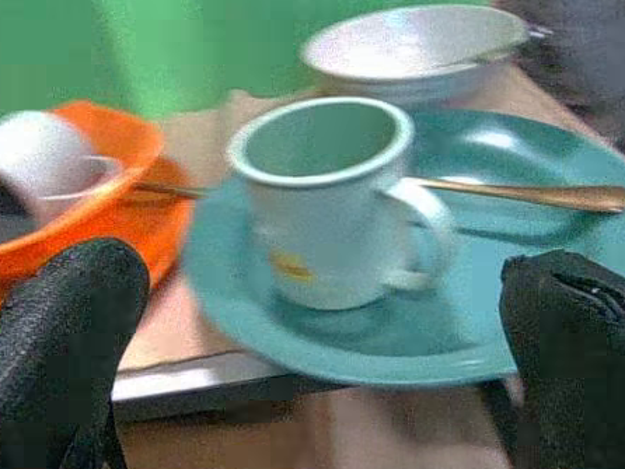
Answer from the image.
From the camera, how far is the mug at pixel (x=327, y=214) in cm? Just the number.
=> 24
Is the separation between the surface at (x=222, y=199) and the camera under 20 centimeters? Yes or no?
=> no
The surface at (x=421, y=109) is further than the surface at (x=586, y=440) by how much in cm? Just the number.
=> 30
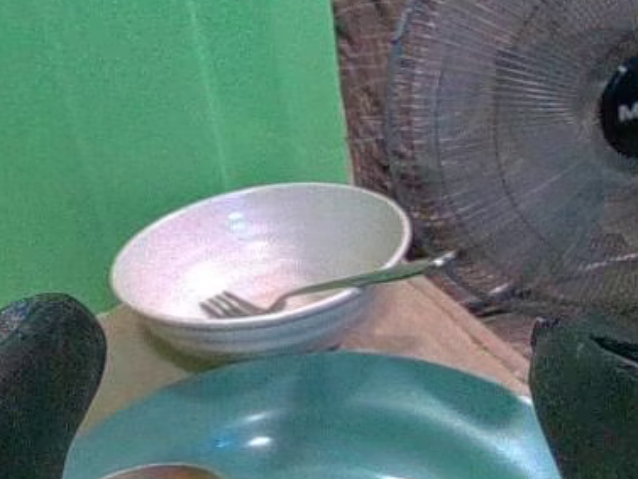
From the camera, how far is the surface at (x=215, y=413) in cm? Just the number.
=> 30
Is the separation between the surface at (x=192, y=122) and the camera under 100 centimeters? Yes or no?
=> yes
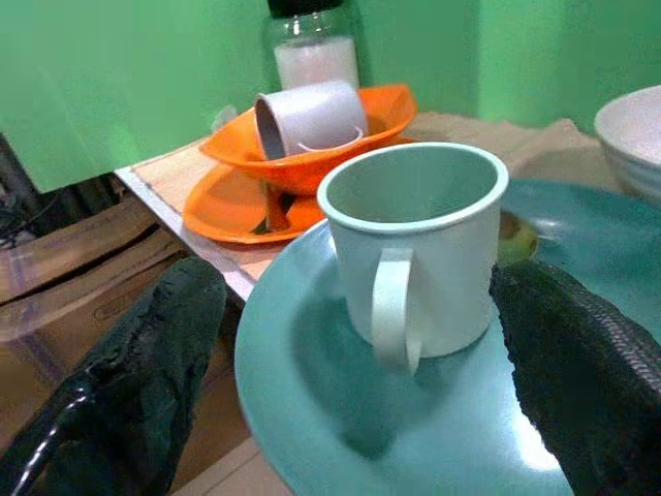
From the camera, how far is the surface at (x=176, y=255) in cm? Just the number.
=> 64
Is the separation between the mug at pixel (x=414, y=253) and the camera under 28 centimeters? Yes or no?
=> yes
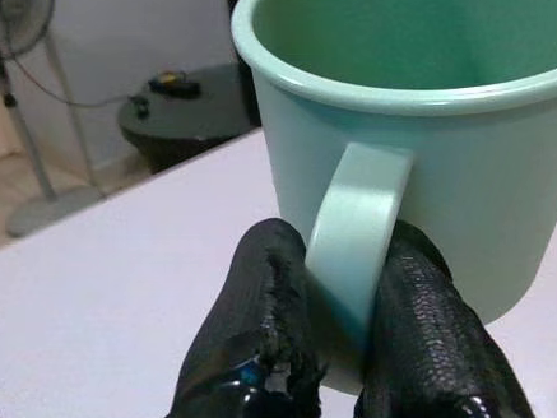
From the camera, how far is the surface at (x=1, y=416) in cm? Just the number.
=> 30
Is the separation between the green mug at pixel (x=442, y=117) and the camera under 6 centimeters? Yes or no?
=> no
